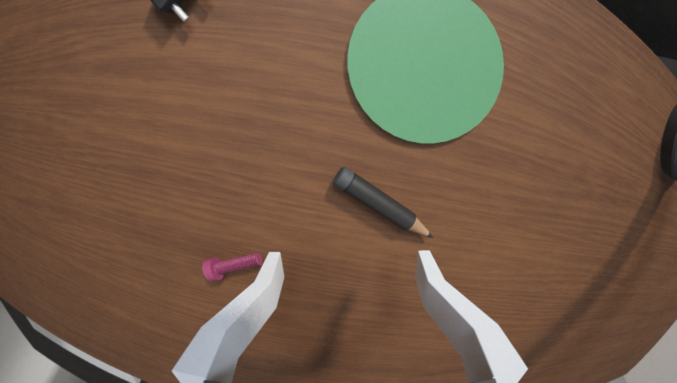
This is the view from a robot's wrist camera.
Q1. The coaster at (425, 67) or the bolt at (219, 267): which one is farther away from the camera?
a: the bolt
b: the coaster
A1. a: the bolt

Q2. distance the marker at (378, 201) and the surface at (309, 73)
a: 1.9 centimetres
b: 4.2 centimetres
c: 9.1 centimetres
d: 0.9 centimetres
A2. c: 9.1 centimetres

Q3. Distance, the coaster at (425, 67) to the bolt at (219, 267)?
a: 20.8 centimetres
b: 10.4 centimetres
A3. a: 20.8 centimetres

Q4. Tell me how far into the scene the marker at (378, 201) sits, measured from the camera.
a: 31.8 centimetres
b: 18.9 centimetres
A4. b: 18.9 centimetres

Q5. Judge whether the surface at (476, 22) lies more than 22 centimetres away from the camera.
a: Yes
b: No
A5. b: No

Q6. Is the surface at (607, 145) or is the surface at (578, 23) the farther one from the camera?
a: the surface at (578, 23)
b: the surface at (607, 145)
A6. b: the surface at (607, 145)

